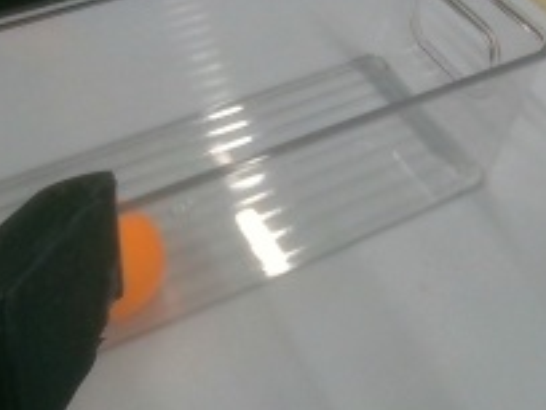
Input: Guess how far the spot at pixel [421, 146] is from the lens. Use centimetres. Number only.
Output: 20.1
Input: Guess how far the spot at pixel [461, 119] is from the lens. Use centimetres. Number only.
Output: 19.7
Input: Guess how far the spot at pixel [14, 170] is from the lens. Use centimetres. Number only.
Output: 25.0
